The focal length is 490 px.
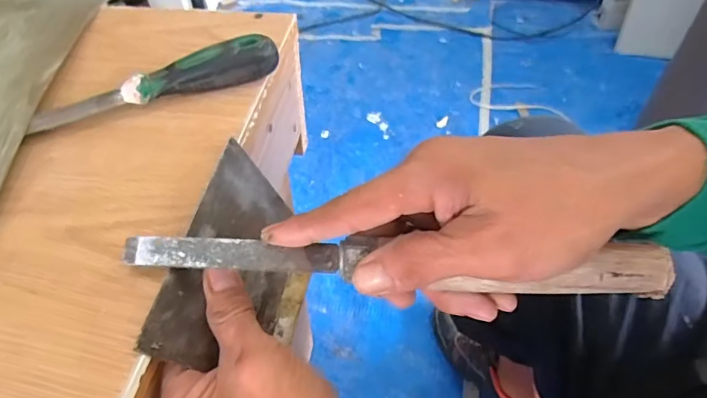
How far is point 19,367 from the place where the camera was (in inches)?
8.72

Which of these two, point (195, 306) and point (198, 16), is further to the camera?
point (198, 16)

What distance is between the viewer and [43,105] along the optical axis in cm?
34.0

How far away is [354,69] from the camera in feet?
4.91

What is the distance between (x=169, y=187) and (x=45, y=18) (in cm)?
27.9

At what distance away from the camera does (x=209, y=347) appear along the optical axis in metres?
0.26

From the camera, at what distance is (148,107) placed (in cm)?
34.6

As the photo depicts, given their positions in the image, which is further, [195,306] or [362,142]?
[362,142]

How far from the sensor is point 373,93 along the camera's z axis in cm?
141.5

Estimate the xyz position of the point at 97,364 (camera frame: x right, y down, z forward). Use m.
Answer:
(-0.122, 0.078, 0.222)

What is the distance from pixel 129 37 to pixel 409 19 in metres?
1.41

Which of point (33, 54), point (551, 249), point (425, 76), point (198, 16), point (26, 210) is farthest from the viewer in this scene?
point (425, 76)

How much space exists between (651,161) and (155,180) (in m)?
0.27

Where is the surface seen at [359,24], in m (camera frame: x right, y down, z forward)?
(0.018, -0.595, 1.687)

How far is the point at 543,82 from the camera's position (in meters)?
1.46

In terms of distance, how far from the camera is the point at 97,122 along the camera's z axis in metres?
0.33

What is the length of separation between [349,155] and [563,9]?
99.2cm

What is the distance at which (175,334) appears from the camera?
9.57 inches

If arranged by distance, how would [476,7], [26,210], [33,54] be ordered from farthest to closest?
[476,7] → [33,54] → [26,210]

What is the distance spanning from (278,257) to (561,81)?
4.667ft

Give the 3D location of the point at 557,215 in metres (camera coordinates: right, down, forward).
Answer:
(0.088, 0.007, 0.216)

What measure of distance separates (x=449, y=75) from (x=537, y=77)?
25.4 cm
